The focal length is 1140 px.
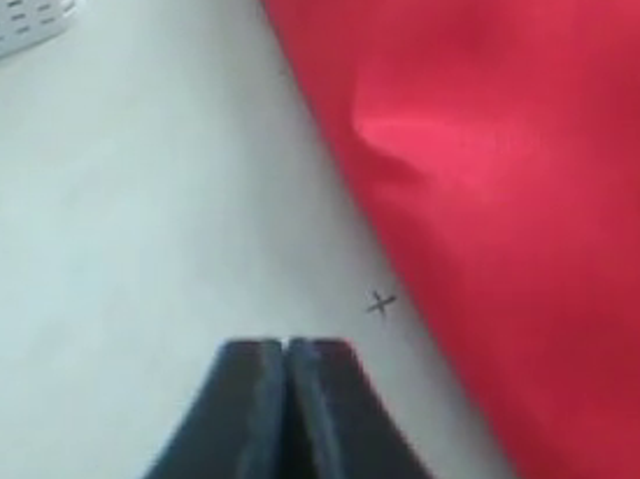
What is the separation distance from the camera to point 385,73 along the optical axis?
0.362m

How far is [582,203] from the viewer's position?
35.0cm

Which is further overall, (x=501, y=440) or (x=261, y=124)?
(x=261, y=124)

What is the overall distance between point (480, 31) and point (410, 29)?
23mm

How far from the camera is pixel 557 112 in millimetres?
363

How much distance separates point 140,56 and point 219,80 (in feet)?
0.094

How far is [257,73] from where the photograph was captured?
37.5cm

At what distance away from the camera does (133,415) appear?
12.82 inches

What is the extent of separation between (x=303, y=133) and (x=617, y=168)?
0.098 metres

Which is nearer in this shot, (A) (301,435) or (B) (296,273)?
(A) (301,435)

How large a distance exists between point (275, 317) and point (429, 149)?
7.0cm

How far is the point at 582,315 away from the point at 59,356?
0.150 m

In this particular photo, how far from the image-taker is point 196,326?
0.337 meters

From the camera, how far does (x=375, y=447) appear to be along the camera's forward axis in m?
0.095

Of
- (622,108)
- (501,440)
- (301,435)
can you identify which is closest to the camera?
(301,435)

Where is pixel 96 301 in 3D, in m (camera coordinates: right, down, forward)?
(-0.066, 0.018, 0.340)

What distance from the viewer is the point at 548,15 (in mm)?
374

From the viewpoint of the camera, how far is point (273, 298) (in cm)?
34.1

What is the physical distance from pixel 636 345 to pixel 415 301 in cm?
6.2

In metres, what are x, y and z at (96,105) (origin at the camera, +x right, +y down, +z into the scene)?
(-0.073, -0.043, 0.369)

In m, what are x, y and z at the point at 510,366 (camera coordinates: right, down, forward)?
(0.053, 0.035, 0.326)

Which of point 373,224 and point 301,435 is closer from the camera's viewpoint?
point 301,435

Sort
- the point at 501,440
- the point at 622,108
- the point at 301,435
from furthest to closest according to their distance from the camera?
the point at 622,108 > the point at 501,440 > the point at 301,435
